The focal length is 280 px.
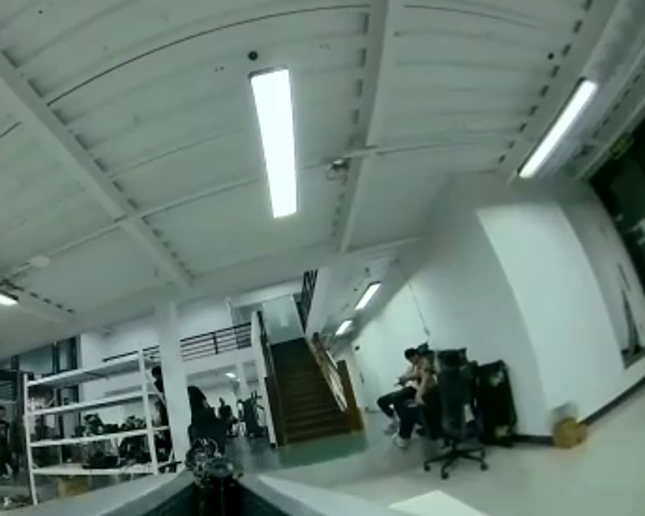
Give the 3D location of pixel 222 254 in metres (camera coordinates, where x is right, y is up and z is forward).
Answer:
(-1.172, 0.079, 3.296)

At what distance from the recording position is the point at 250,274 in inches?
140.46

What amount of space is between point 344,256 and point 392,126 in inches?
68.22

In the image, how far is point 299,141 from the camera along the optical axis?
234.4 cm

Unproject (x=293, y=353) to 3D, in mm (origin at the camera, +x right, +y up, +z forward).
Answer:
(-411, -1503, 4379)

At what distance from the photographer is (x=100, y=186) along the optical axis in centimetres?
164.3

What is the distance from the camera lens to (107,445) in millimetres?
2166

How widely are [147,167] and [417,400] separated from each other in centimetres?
316.0

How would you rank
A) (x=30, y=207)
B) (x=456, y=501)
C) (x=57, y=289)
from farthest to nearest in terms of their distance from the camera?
(x=57, y=289)
(x=30, y=207)
(x=456, y=501)

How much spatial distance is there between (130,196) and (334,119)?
1734 mm

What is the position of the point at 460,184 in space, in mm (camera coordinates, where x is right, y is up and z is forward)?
(1524, 829, 3301)

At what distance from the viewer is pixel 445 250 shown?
3.741 meters

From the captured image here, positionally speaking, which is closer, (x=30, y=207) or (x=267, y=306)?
(x=30, y=207)

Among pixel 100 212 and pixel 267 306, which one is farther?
pixel 267 306

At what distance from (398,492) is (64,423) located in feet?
14.253

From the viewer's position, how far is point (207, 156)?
6.863ft

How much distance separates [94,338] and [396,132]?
514.7 centimetres

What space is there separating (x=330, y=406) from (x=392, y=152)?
335.0 cm

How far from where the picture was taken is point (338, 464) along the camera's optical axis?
2.697 m

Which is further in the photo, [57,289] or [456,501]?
[57,289]

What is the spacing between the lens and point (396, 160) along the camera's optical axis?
290.7 cm

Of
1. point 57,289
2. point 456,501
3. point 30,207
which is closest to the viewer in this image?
point 456,501

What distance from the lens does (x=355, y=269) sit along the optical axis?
467.4 centimetres
